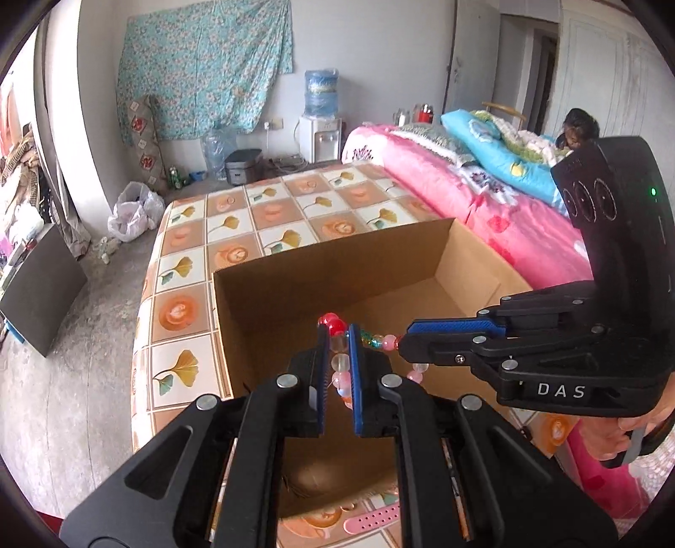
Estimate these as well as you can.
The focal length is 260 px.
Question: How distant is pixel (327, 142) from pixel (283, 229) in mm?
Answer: 1662 mm.

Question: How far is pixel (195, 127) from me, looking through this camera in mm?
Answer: 1505 mm.

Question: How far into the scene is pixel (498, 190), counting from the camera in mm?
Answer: 587 mm.

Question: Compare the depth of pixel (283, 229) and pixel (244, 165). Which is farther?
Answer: Pixel (244, 165).

